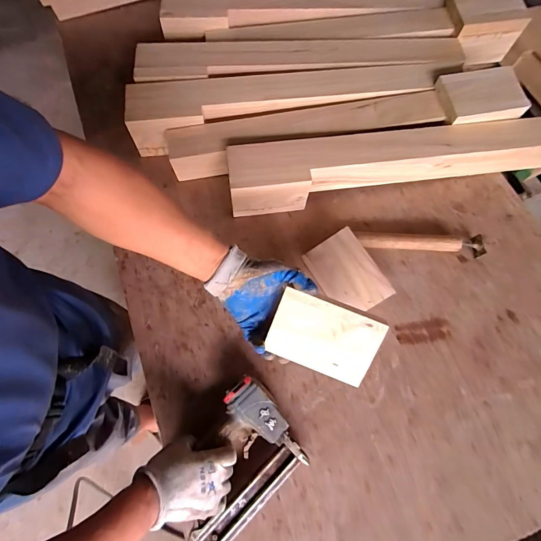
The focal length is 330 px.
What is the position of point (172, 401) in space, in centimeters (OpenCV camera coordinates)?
(-17.2, 23.1, 57.2)

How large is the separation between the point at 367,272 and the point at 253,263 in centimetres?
25.6

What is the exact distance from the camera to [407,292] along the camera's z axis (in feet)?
2.172

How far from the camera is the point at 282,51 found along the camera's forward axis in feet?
2.426

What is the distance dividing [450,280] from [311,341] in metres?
0.369

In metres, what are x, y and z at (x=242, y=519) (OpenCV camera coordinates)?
(-0.043, 0.381, 0.500)

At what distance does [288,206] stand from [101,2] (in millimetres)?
816

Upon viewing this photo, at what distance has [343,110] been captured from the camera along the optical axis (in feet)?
2.294

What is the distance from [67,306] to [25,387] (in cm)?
21.5

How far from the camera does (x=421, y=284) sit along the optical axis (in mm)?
667

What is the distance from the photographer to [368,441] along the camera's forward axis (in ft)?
1.855

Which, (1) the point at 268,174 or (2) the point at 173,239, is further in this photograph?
(1) the point at 268,174

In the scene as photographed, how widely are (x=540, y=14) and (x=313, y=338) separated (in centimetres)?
207.5

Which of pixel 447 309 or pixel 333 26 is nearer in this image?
pixel 447 309

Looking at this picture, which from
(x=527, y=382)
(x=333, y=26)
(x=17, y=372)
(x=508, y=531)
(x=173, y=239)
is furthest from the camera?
(x=333, y=26)

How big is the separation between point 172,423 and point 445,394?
484mm

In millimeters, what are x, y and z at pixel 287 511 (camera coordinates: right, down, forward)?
(27, 392, 533)

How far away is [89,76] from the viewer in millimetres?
821

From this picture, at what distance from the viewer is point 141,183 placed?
384 mm

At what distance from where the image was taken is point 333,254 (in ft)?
2.081

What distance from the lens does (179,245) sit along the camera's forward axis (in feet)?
1.418

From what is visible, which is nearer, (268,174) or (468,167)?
(268,174)

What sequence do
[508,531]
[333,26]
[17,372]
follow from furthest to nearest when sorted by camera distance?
[333,26] → [508,531] → [17,372]
